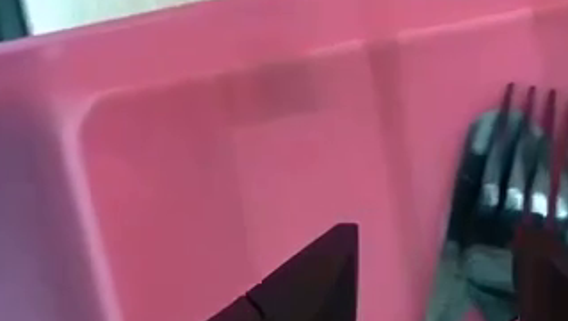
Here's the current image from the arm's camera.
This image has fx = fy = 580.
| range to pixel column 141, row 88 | 6.8 inches |
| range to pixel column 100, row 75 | 6.8 inches |
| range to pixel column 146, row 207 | 7.0 inches |
